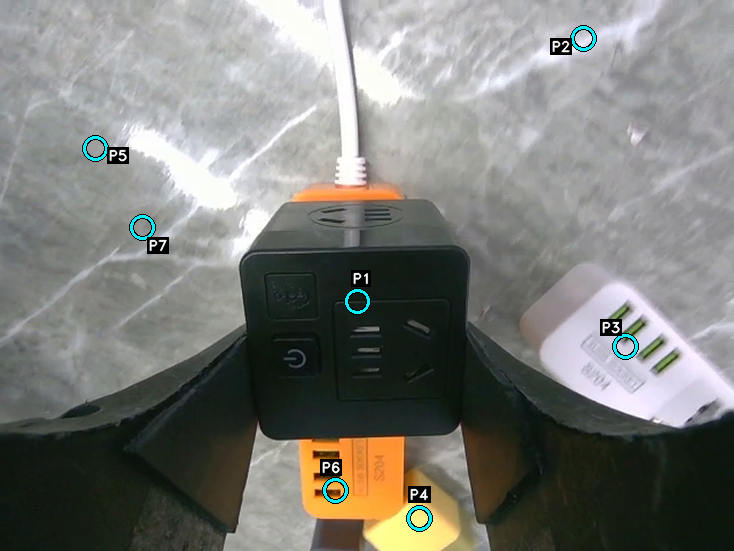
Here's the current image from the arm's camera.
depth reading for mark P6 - 21 cm.
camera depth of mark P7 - 22 cm.
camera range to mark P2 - 19 cm.
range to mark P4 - 22 cm.
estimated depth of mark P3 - 19 cm.
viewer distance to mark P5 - 21 cm.
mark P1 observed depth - 12 cm.
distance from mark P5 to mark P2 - 22 cm.
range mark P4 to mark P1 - 16 cm.
